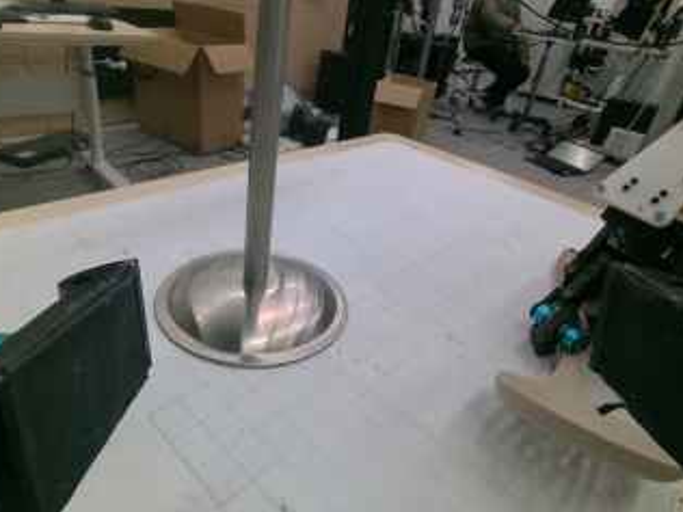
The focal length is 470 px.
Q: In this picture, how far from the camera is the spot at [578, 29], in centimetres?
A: around 341.7 centimetres
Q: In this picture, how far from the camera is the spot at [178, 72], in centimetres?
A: around 218.2 centimetres
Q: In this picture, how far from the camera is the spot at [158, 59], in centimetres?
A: around 219.7 centimetres
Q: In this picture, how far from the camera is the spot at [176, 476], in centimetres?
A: around 23.8 centimetres
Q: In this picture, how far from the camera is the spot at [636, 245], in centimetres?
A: around 33.8 centimetres
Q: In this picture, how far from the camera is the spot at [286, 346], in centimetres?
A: around 32.9 centimetres
